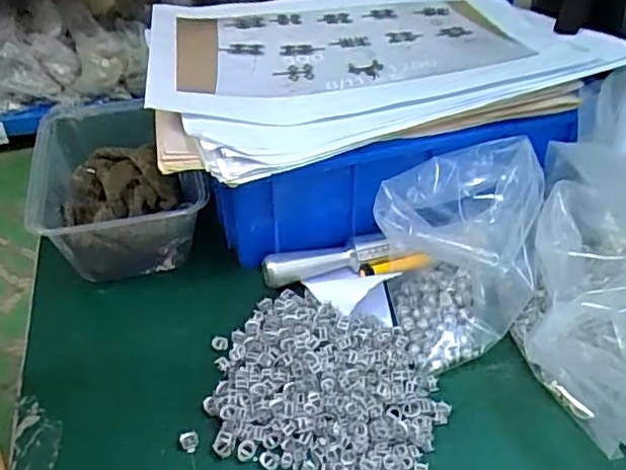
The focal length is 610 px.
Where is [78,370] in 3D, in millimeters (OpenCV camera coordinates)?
(-141, 81, 366)

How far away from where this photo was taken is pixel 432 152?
394 millimetres

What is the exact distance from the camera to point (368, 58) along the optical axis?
449 millimetres

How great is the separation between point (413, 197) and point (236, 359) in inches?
5.90

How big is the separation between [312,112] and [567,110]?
6.60 inches

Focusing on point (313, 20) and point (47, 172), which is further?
point (313, 20)

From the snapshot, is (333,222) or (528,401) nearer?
(528,401)

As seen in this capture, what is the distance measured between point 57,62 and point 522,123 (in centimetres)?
252.5

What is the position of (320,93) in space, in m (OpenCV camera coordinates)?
(0.005, -0.098, 0.422)

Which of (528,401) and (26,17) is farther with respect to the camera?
(26,17)

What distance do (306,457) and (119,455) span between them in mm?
99

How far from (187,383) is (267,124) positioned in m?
0.168

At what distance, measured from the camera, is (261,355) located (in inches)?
13.77

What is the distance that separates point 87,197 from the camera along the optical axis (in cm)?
46.7

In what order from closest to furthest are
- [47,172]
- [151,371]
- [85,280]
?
[151,371]
[85,280]
[47,172]

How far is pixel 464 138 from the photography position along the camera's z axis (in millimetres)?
397

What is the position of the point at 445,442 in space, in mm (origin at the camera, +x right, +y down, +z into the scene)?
(69, 107, 316)

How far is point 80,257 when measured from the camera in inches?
15.74

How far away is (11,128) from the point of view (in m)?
2.248

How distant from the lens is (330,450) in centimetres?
30.3

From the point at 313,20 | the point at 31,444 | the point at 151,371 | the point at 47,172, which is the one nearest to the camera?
the point at 31,444

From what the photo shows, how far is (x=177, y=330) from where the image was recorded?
395 mm

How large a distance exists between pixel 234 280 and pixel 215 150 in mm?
104
